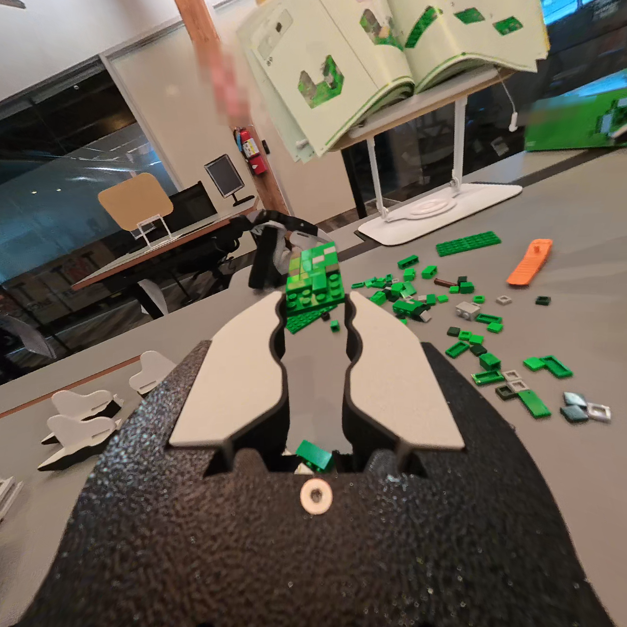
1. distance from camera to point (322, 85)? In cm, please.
I'd say 32.7 cm.
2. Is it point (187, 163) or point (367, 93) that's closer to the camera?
It's point (367, 93).
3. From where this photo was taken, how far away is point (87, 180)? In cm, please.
Looks like 330.2 cm.
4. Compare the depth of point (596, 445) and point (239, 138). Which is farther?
Point (239, 138) is further away.
